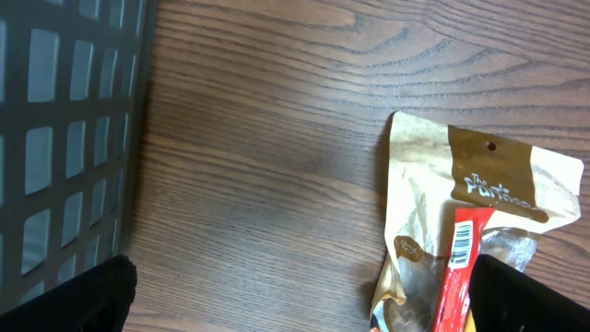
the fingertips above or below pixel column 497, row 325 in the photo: above
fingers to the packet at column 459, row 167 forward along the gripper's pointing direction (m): 0.119
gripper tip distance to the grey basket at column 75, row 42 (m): 0.146
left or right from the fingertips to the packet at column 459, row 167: right
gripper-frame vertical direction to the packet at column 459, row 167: down
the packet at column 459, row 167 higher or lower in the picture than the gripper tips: higher
